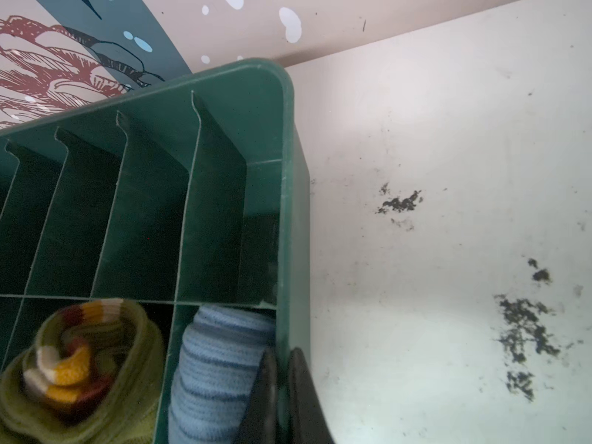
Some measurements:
The camera sees pixel [140, 135] at a depth of 17.0 centimetres.
From pixel [539, 145] to pixel [114, 36] it is 34.9 centimetres.
As for pixel [550, 355] and pixel [114, 36], the farther away is pixel [114, 36].
Pixel [537, 300] is at a depth of 14.3 centimetres.
The z-distance from the camera to pixel [492, 189] is 16.3 centimetres.
Pixel [332, 131] has a depth from the camera of 20.4 centimetres.
The estimated distance from pixel [537, 300] to pixel [492, 189] is 6.3 centimetres.
Relative to the camera, pixel [539, 145] sits at a depth of 16.3 centimetres.
